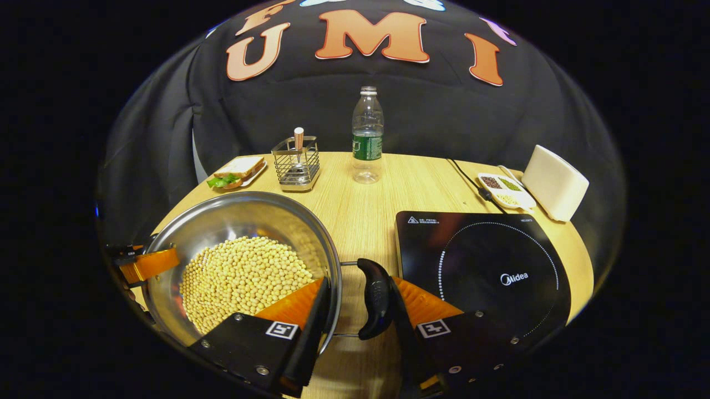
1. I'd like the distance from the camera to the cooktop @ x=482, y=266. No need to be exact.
Roughly 147 mm from the viewpoint.
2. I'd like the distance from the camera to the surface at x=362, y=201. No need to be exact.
Roughly 319 mm from the viewpoint.
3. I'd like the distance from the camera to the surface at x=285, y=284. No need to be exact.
Roughly 169 mm from the viewpoint.
